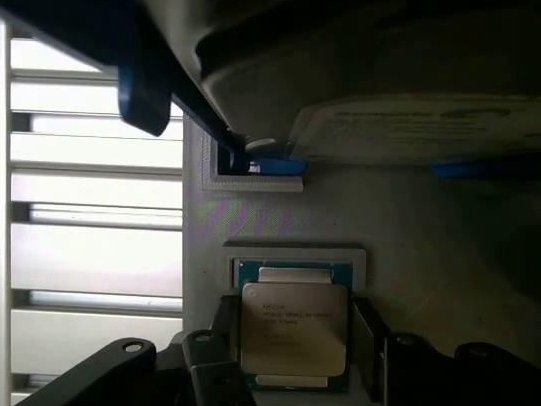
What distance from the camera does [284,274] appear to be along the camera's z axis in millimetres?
156

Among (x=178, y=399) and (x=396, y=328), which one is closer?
(x=178, y=399)

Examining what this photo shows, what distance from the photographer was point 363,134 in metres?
0.073

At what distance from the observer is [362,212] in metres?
0.165

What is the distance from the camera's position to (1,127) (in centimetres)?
16.8

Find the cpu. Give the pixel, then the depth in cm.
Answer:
(294, 328), 15.5 cm

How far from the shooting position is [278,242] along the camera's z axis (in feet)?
0.542

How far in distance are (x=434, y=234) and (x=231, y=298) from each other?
88 millimetres

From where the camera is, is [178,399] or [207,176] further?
[207,176]

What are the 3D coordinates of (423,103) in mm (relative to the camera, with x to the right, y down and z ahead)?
(18, -12, 46)

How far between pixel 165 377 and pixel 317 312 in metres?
0.075

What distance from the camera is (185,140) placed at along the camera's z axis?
165 mm

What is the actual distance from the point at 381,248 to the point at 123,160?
0.383ft

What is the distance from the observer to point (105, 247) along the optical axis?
0.173 meters

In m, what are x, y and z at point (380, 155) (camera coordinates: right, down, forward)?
(0.033, -0.014, 0.119)

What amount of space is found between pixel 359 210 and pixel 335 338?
0.171 feet

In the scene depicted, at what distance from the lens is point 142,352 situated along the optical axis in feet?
0.304
